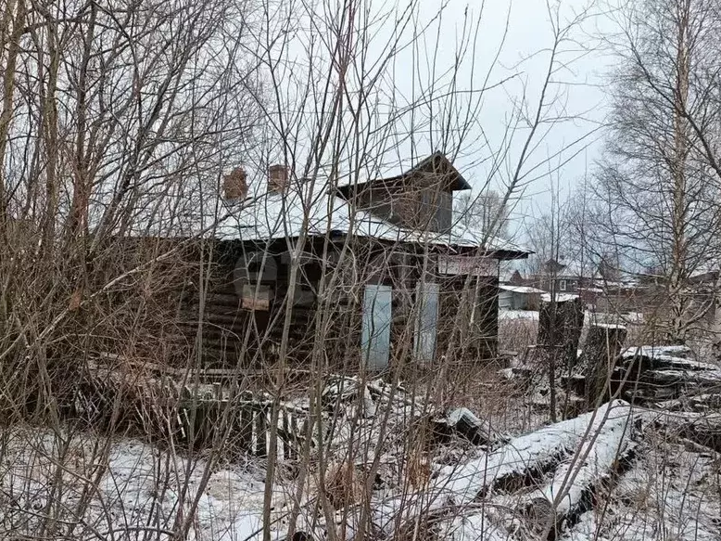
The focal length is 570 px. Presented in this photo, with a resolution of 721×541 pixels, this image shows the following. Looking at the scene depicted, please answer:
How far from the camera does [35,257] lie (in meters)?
3.23

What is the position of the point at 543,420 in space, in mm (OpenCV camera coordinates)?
(2597, 2140, 8164)

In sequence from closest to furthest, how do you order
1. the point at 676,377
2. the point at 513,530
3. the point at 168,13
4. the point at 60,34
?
1. the point at 513,530
2. the point at 60,34
3. the point at 168,13
4. the point at 676,377

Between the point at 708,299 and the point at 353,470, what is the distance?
272 cm

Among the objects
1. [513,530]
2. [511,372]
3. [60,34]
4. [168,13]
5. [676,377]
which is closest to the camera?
[513,530]

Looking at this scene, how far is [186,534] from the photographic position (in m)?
2.54

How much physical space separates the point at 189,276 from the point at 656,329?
5.68m

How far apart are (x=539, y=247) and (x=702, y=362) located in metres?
3.22

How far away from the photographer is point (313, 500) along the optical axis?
8.73 ft

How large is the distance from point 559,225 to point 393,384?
565cm

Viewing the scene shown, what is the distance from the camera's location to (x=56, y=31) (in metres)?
3.81

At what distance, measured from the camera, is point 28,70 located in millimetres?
3843

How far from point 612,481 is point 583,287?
112 inches

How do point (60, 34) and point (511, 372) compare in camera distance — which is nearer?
point (60, 34)

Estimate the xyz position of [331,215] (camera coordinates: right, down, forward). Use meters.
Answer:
(-0.14, -0.26, 2.66)

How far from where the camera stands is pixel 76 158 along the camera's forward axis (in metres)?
3.52

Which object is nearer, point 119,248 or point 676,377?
point 119,248

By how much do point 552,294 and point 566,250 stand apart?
105cm

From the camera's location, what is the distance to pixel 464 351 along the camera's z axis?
13.4 ft

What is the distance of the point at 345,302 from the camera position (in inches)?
127

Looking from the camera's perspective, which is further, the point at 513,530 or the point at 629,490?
the point at 629,490

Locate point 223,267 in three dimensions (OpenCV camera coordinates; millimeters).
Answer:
(-2592, -50, 10618)

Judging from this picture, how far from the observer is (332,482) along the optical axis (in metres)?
2.99
